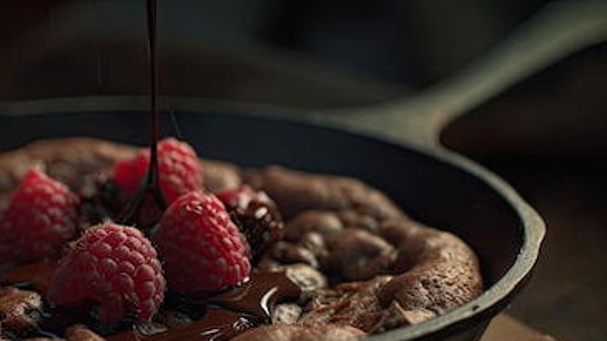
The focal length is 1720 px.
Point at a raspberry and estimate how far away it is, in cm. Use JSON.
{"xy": [110, 273], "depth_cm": 33.5}
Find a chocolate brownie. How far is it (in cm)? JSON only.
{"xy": [261, 313], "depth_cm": 34.8}
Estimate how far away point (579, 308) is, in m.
0.409
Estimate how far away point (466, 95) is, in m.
0.443
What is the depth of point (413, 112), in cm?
43.5
